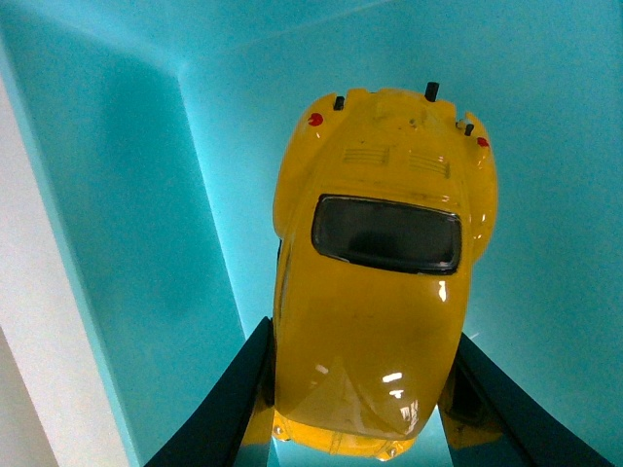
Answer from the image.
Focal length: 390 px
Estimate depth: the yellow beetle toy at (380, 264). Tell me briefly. About 6.8cm.
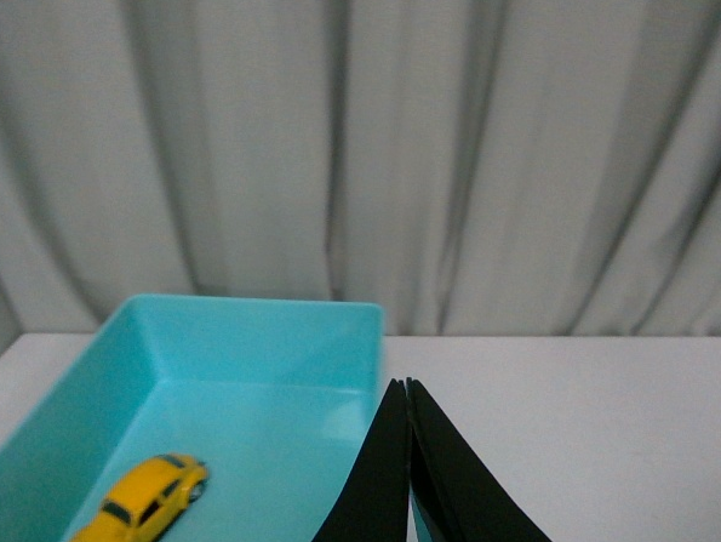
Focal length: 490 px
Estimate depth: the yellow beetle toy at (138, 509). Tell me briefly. About 32.2cm.
